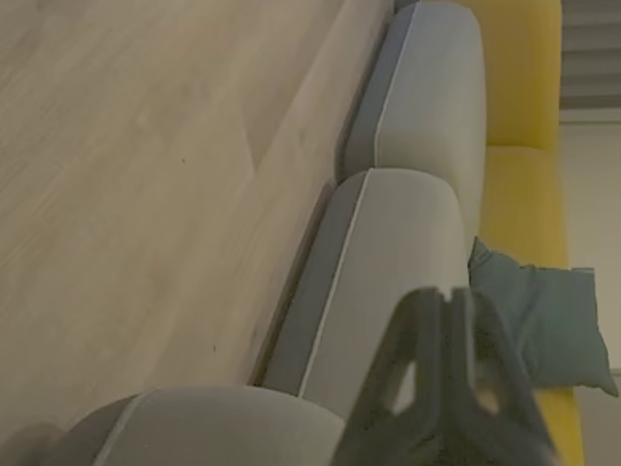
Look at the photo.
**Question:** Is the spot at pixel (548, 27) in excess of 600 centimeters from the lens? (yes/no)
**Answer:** no

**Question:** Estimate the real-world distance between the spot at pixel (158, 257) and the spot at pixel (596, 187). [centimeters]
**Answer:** 257.6 centimeters

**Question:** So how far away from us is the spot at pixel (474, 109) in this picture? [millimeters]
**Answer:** 2327 millimeters

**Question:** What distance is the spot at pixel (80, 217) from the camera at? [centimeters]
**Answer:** 93.8 centimeters

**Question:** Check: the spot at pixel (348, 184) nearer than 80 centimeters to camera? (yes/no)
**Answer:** no

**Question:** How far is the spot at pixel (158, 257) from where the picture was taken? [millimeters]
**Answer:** 1127 millimeters

